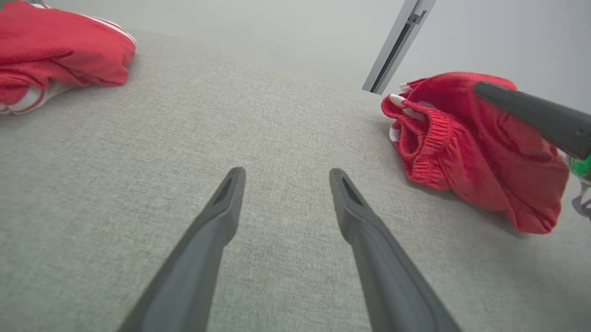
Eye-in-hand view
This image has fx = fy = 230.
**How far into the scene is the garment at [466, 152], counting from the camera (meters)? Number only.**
0.189

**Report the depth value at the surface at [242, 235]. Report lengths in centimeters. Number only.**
14.6

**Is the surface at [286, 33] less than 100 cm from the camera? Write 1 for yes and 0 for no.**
1

